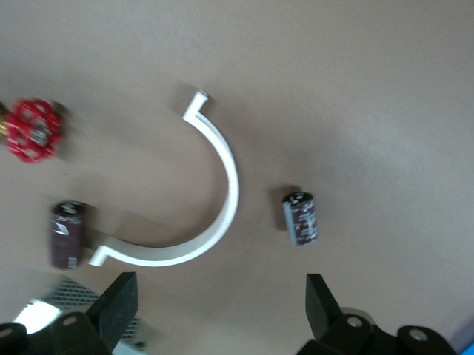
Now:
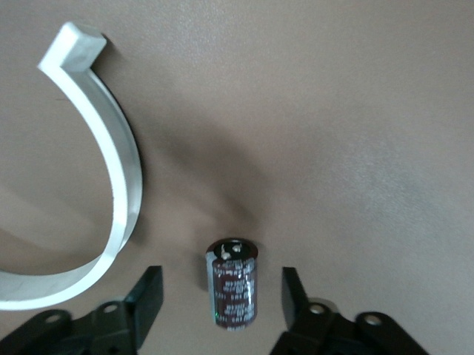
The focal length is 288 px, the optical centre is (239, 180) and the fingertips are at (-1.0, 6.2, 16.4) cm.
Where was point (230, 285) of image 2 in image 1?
[301, 217]
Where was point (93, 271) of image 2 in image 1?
[219, 231]
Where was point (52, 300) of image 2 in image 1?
[195, 254]
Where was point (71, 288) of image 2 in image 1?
[206, 244]
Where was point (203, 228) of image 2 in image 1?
[275, 191]
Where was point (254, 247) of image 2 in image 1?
[309, 194]
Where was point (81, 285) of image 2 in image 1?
[212, 241]
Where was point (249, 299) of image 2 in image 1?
[314, 223]
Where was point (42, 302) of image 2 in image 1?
[188, 257]
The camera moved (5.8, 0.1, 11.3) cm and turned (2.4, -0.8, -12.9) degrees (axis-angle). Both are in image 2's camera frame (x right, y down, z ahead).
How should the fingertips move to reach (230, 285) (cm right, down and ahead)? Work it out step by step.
Match in image 1: (301, 217)
Lens distortion: small
Corrected for the turn = (301, 217) rotated by (-2.4, 0.8, 12.9) degrees = (294, 243)
Disparity in x = 294 - 230 = 64 px
Pixels from centre = 294 - 239 = 55 px
Depth = (focal length * move right - pixels from centre * move ahead) / disparity = (288 * 5.8 - 55 * 11.3) / 64 = (1670.4 - 621.5) / 64 = 1048.9 / 64 = 16.4 cm
Right of the camera = (x - centre x) * depth / focal length = (230 - 239) * 16.4 / 288 = -0.5 cm
Down from the camera = (y - centre y) * depth / focal length = (285 - 180) * 16.4 / 288 = 6.0 cm
Offset = (right, down, depth) - fingertips = (-0.5, 6.0, 16.4) - (-1.0, 6.2, 16.4) = (0.5, -0.2, 0.0) cm
Between the fingers? yes
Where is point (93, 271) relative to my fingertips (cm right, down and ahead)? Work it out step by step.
Match in image 1: (219, 231)
Lens distortion: small
Corrected for the turn = (219, 231) rotated by (-2.4, 0.8, 12.9) degrees = (211, 238)
Disparity in x = 211 - 93 = 118 px
Pixels from centre = 211 - 239 = -28 px
Depth = (focal length * move right - pixels from centre * move ahead) / disparity = (288 * 5.8 - (-28) * 11.3) / 118 = (1670.4 - (-316.4)) / 118 = 1986.8 / 118 = 16.8 cm
Right of the camera = (x - centre x) * depth / focal length = (93 - 239) * 16.8 / 288 = -8.5 cm
Down from the camera = (y - centre y) * depth / focal length = (271 - 180) * 16.8 / 288 = 5.3 cm
Offset = (right, down, depth) - fingertips = (-8.5, 5.3, 16.8) - (-1.0, 6.2, 16.4) = (-7.5, -0.9, 0.4) cm
Between the fingers? no
